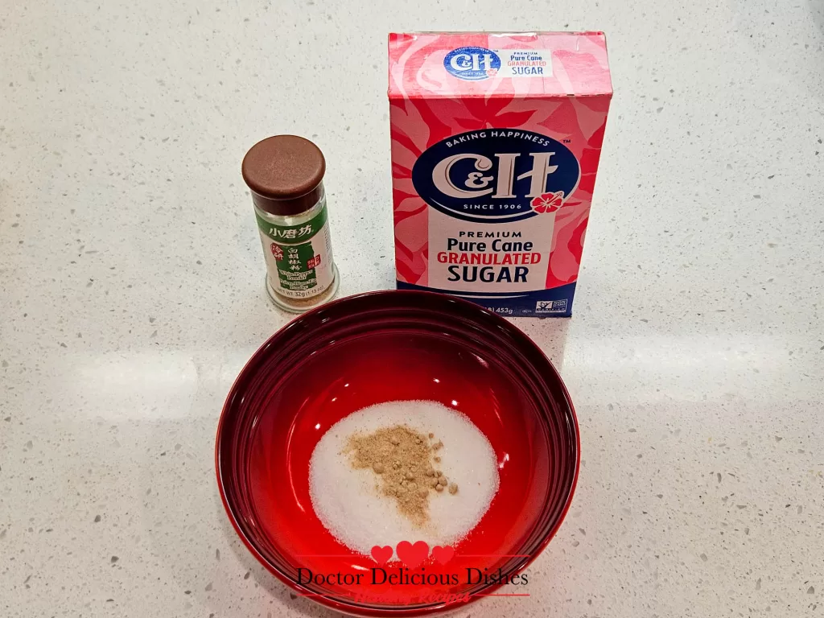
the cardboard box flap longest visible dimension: 92mm
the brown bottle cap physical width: 36mm
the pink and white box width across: 87mm
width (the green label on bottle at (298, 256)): 34mm
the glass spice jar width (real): 32mm
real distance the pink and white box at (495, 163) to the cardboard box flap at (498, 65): 42mm
